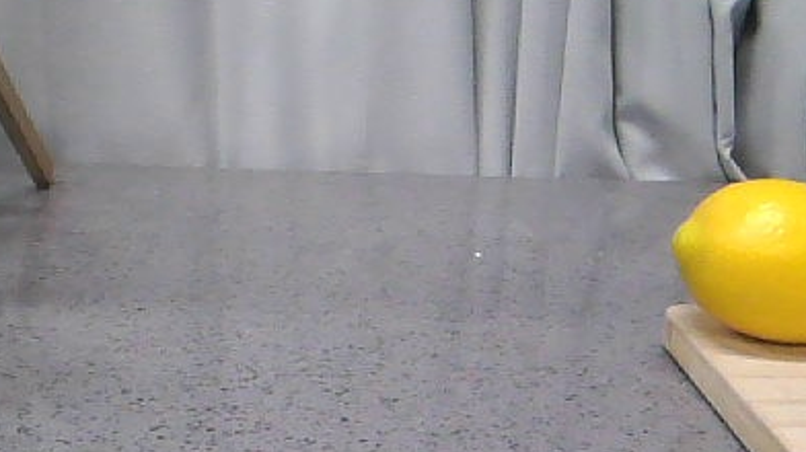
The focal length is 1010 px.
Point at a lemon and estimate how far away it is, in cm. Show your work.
Position in the image: (786, 259)
Opposite edges: (786, 179), (786, 344)
Size in pixels = 344 - 179 = 165 px
Real size ≈ 6.4 cm
Depth = focal length × real size / size in pixels = 1010 × 6.4 / 165 = 39.2 cm
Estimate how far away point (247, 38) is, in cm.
74.6
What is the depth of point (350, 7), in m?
0.734
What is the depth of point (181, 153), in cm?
76.9
